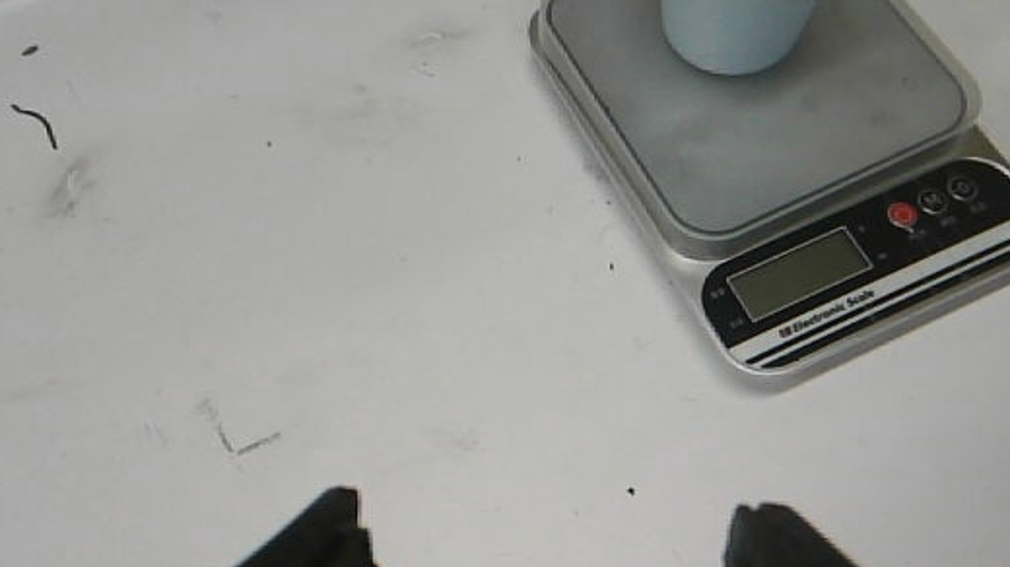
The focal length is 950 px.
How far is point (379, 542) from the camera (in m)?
0.349
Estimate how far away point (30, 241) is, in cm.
40.5
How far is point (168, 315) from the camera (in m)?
0.390
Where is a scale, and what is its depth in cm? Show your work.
Location: (824, 202)
Endpoints: (637, 219), (934, 39)
Span in the image = sqrt((934 - 637)^2 + (219 - 39)^2) = 347 px
True span: about 14.7 cm
Distance from the camera = focal length * true span / span in the image = 950 * 14.7 / 347 = 40.2 cm
